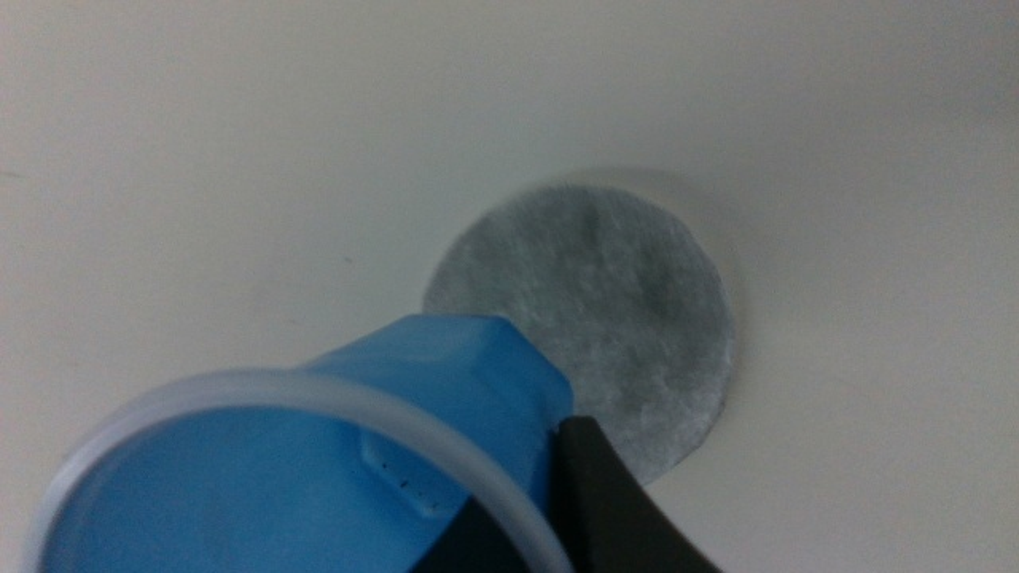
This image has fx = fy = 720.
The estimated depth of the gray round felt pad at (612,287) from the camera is 8.1 inches.
